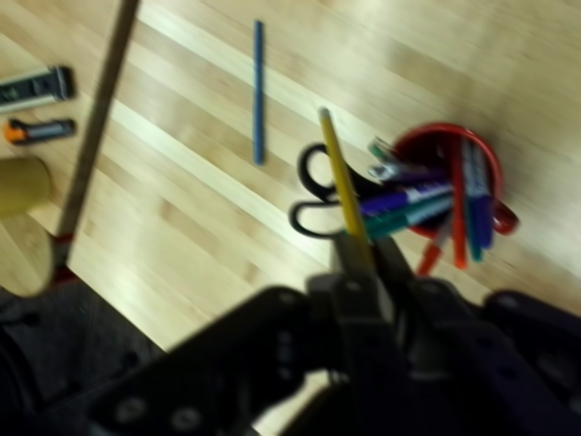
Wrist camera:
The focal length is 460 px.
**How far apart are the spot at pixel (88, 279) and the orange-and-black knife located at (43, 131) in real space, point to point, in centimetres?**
22.4 centimetres

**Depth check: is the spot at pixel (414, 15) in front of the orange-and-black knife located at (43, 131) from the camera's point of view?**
Yes

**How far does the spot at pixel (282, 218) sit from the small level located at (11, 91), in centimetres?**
44.8 centimetres

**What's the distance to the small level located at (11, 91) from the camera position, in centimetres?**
64.8 centimetres

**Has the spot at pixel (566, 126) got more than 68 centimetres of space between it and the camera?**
No

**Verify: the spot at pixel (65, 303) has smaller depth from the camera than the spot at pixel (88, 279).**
No

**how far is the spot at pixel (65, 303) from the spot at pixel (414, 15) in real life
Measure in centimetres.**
220.3 centimetres

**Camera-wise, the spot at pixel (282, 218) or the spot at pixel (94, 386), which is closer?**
The spot at pixel (282, 218)

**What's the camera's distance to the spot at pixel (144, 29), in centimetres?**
54.4 centimetres

